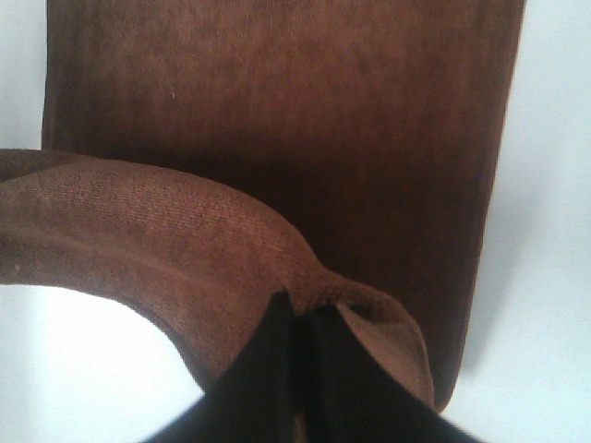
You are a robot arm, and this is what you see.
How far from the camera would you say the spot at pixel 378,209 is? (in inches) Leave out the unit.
9.0
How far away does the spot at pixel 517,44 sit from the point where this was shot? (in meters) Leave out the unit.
0.204
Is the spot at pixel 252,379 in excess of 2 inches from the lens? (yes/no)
Yes.
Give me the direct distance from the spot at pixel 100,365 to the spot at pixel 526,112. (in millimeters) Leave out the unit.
321
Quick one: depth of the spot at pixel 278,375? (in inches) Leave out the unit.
3.1
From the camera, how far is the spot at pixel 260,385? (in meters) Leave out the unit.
0.076
